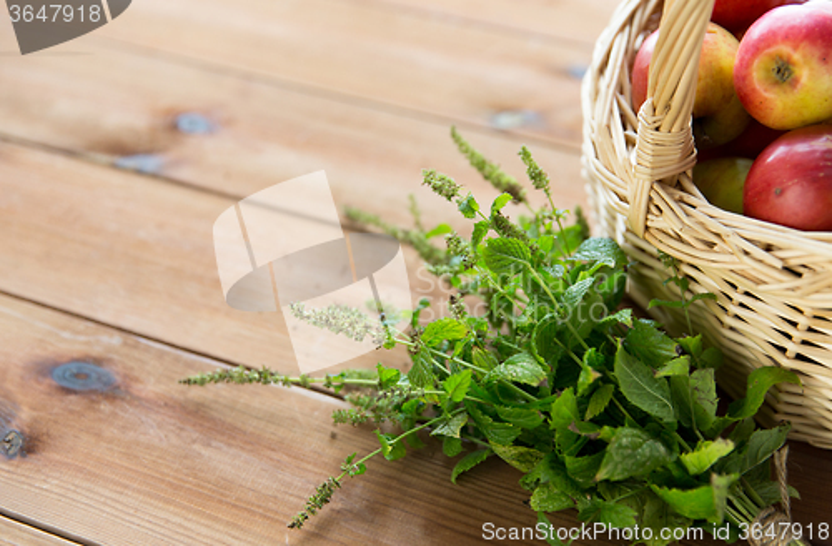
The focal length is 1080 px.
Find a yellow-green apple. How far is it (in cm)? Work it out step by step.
Location: (708, 87)
Edge pixels: (654, 32), (741, 132)
Size in pixels = √((741 - 654)² + (132 - 32)²) = 133 px
Actual size ≈ 7.5 cm
Depth = focal length × actual size / size in pixels = 1080 × 7.5 / 133 = 60.9 cm
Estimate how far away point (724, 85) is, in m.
0.613
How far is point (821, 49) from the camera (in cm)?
57.0
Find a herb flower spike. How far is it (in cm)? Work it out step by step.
Location: (341, 322)
Edge pixels: (290, 307), (383, 333)
Size in pixels = √((383 - 290)² + (333 - 307)²) = 97 px
Actual size ≈ 5.1 cm
Depth = focal length × actual size / size in pixels = 1080 × 5.1 / 97 = 56.8 cm
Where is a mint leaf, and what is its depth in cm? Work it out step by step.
Location: (699, 498)
Edge pixels: (663, 500), (726, 496)
Size in pixels = √((726 - 663)² + (500 - 496)²) = 63 px
Actual size ≈ 3.0 cm
Depth = focal length × actual size / size in pixels = 1080 × 3.0 / 63 = 51.4 cm
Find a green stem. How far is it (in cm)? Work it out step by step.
Location: (398, 440)
Edge pixels: (335, 478), (463, 408)
Size in pixels = √((463 - 335)² + (478 - 408)²) = 146 px
Actual size ≈ 7.8 cm
Depth = focal length × actual size / size in pixels = 1080 × 7.8 / 146 = 57.7 cm
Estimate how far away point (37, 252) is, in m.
0.744
